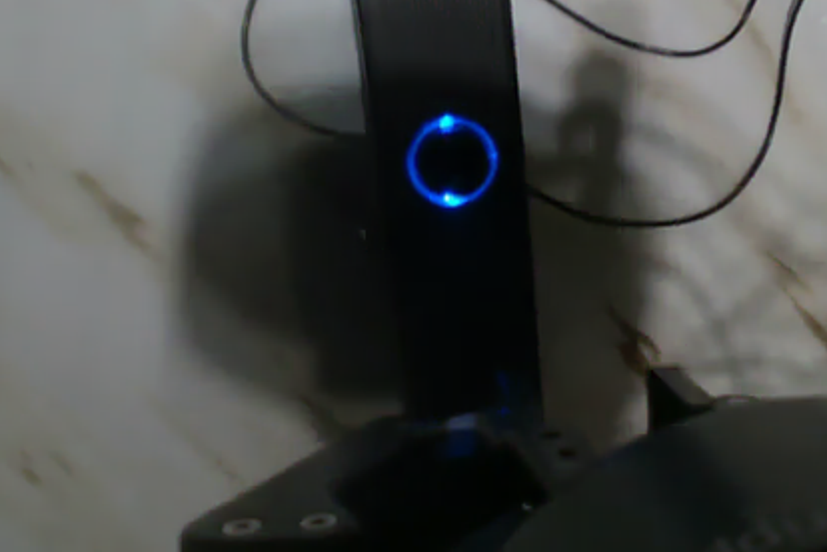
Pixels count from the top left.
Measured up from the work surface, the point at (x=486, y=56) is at 0.059 meters.
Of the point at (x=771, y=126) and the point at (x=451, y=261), the point at (x=451, y=261) is higher.
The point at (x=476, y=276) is 0.059 meters above the work surface.
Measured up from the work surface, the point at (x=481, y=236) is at 0.059 meters.
